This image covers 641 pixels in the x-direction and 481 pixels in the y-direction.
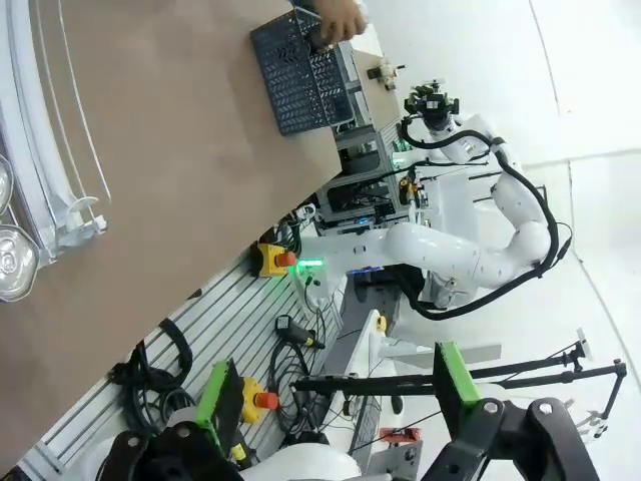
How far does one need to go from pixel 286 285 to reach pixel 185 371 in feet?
1.49

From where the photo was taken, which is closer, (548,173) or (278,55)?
(278,55)

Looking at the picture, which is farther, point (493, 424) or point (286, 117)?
point (286, 117)

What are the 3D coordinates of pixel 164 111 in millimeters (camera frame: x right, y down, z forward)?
(-253, -229, 492)

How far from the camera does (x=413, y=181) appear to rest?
290.3 cm

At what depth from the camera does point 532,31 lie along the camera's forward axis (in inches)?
121.98

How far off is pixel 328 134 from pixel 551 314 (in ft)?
9.67

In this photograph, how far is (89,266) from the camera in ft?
1.19

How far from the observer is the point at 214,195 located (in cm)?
59.1

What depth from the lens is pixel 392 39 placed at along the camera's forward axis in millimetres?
3769

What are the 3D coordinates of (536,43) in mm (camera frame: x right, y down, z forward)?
(2402, -2481, 3154)

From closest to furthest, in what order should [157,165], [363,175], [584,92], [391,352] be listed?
1. [157,165]
2. [391,352]
3. [363,175]
4. [584,92]

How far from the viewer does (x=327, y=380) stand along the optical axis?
0.75m

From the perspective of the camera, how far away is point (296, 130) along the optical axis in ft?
2.66

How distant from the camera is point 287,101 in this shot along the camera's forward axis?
784mm

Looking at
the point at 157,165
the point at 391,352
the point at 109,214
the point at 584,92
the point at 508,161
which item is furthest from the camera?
the point at 584,92

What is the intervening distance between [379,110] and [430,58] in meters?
1.76

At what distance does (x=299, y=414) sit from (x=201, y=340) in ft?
1.05

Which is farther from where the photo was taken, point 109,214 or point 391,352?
point 391,352

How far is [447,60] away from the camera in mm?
3658

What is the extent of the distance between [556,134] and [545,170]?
47.3cm

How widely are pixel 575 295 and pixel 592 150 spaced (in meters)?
1.82

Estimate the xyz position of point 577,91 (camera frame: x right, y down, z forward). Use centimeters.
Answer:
(291.8, -195.7, 319.7)
